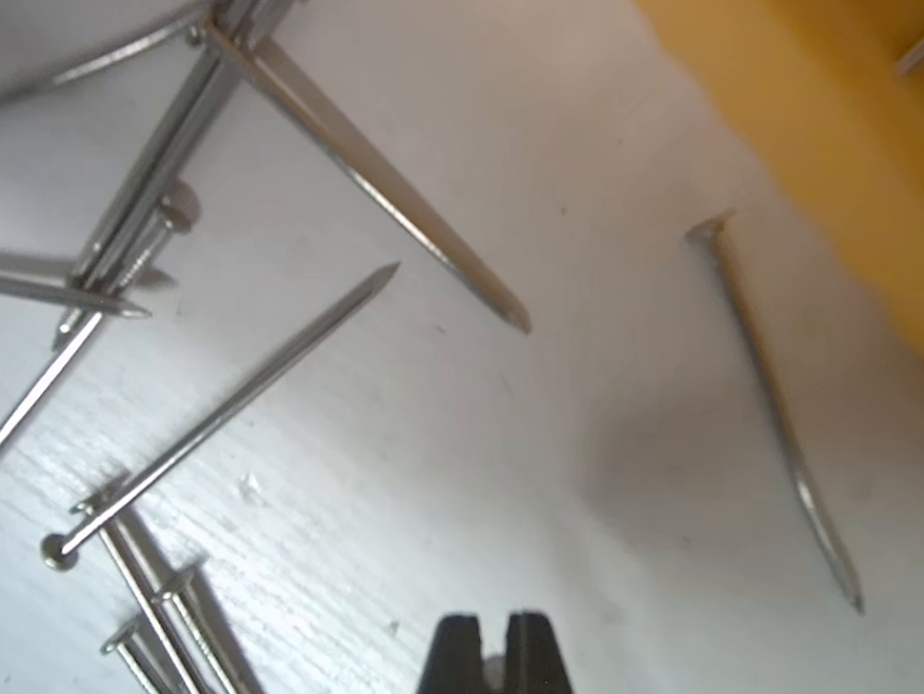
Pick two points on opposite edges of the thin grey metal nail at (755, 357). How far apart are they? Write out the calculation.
Physical span ≈ 6.6 cm
Edges: (707, 220), (829, 569)
Span in pixels = √((829 - 707)² + (569 - 220)²) = 370 px
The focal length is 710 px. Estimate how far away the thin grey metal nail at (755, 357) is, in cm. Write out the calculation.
Distance = focal length · physical span / span in pixels = 710 · 6.6 / 370 = 12.7 cm
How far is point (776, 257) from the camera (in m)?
0.129
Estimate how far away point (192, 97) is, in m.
0.124
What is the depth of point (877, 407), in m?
0.131
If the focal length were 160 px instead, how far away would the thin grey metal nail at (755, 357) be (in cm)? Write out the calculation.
Distance = focal length · physical span / span in pixels = 160 · 6.6 / 370 = 2.9 cm
